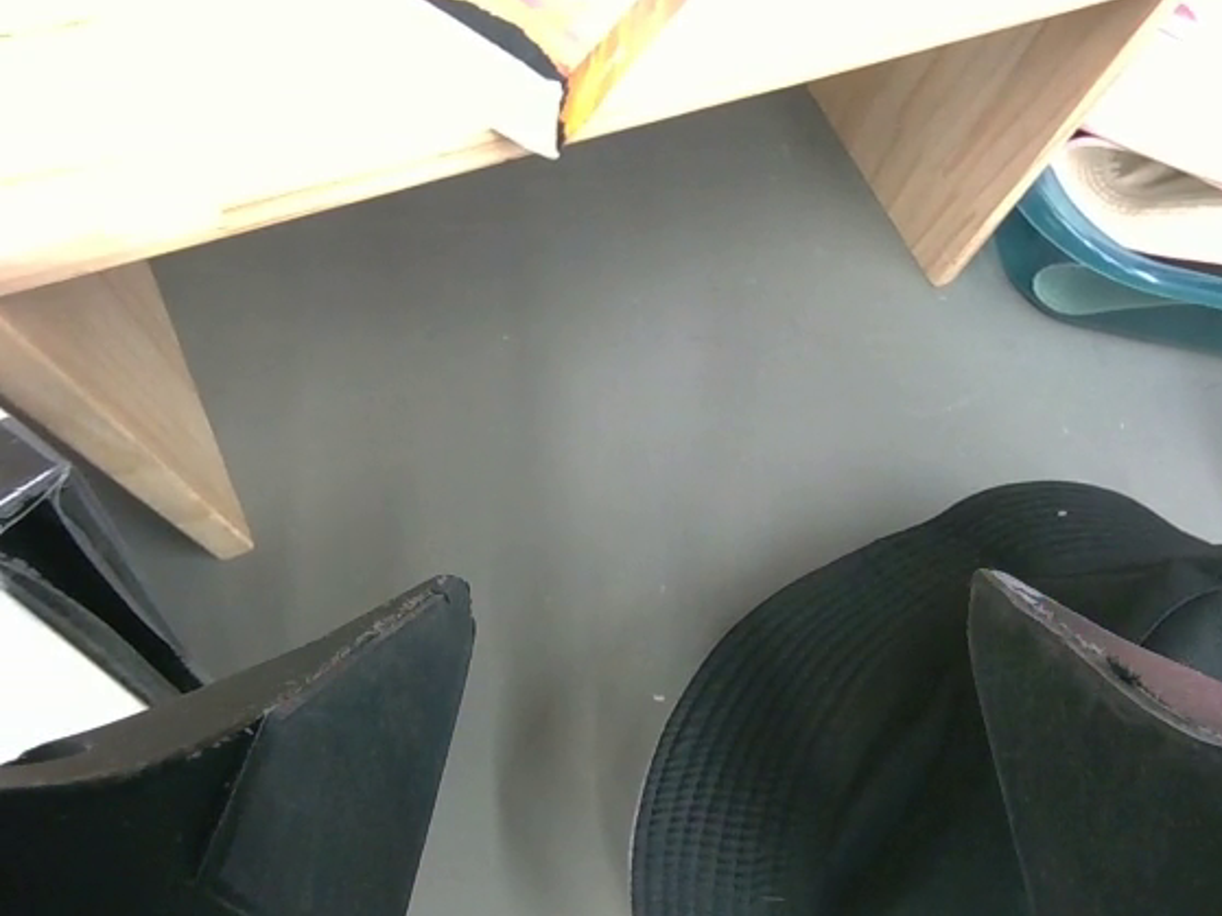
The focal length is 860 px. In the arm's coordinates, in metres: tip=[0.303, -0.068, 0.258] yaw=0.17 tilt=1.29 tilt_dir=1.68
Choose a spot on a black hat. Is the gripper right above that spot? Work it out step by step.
Black hat: pixel (838, 844)
Spot straight below the gripper: (609, 748)
Offset right in the image ≈ 0.053 m
Offset up in the image ≈ -0.040 m
Image right, in the arm's axes = (cos(yaw), sin(yaw)) = (cos(0.17), sin(0.17)) = (0.986, 0.169)
Image up, in the arm's axes = (-sin(yaw), cos(yaw)) = (-0.169, 0.986)
Move = offset right × image right + offset up × image up = 0.053 × (0.986, 0.169) + (-0.040) × (-0.169, 0.986) = (0.059, -0.030) m
New position = tip + move = (0.303, -0.068) + (0.059, -0.030) = (0.362, -0.098) m
Distance to move = √(0.059² + (-0.030)²) = 0.066 m
Lined up (within 0.02 m)? 0.066 ≥ 0.02, so no
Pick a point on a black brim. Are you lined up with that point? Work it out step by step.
Black brim: pixel (827, 713)
Spot straight below the gripper: (609, 748)
Offset right in the image ≈ 0.055 m
Offset up in the image ≈ -0.002 m
Image right, in the arm's axes = (cos(yaw), sin(yaw)) = (cos(0.17), sin(0.17)) = (0.986, 0.169)
Image up, in the arm's axes = (-sin(yaw), cos(yaw)) = (-0.169, 0.986)
Move = offset right × image right + offset up × image up = 0.055 × (0.986, 0.169) + (-0.002) × (-0.169, 0.986) = (0.055, 0.007) m
New position = tip + move = (0.303, -0.068) + (0.055, 0.007) = (0.358, -0.061) m
Distance to move = √(0.055² + 0.007²) = 0.055 m
Lined up (within 0.02 m)? 0.055 ≥ 0.02, so no
